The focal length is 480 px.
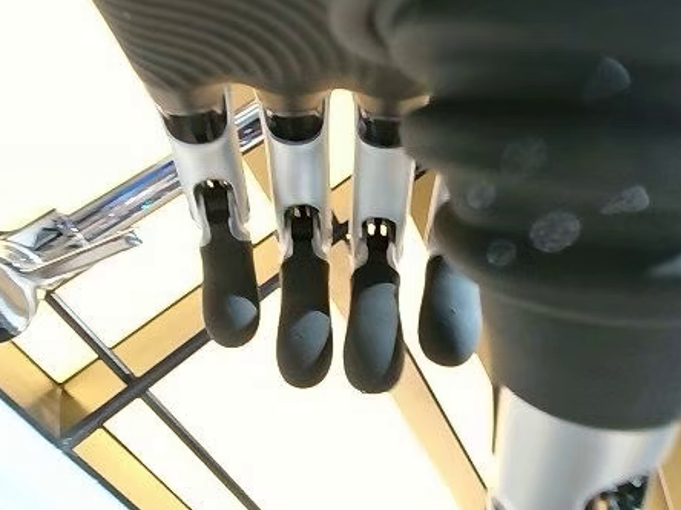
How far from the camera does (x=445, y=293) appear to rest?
5.46 inches

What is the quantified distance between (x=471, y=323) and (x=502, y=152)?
8.3 cm

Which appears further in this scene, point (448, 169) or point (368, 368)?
point (368, 368)

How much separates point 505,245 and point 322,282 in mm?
91

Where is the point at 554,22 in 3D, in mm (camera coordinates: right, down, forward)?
(22, -23, 52)

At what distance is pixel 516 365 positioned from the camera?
0.238 ft

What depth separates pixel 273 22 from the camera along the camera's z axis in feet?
0.249

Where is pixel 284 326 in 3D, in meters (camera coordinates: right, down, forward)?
(-0.017, 0.022, 0.144)

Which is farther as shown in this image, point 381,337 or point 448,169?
point 381,337

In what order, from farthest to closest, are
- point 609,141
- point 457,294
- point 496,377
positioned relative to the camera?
point 457,294 → point 496,377 → point 609,141

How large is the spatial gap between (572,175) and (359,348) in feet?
0.311

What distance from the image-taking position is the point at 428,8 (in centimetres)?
5.8

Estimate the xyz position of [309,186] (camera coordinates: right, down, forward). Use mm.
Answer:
(-9, -20, 145)

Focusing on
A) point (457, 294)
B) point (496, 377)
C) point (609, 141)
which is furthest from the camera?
point (457, 294)

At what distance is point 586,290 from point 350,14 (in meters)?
0.046

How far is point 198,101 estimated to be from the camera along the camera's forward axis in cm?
10.6

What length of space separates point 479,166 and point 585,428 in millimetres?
43

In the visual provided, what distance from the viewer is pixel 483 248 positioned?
6.6 centimetres

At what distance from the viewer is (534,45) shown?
0.178 feet

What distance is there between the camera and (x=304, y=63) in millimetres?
85

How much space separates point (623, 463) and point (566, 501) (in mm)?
13

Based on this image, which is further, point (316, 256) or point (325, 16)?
point (316, 256)

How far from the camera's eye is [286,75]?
8.8 cm
